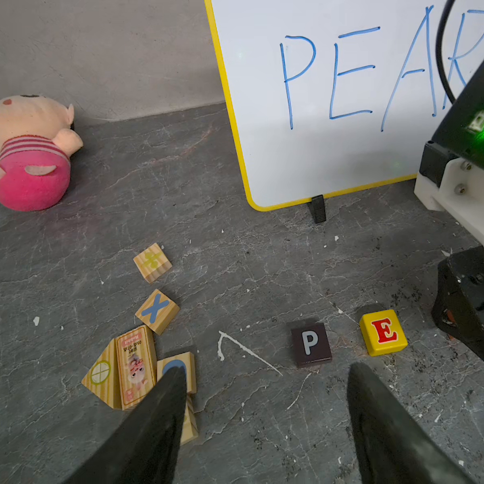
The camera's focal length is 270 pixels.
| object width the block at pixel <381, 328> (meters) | 0.032 |
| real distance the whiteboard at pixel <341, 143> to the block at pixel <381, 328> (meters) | 0.174 |
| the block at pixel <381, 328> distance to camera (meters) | 0.230 |
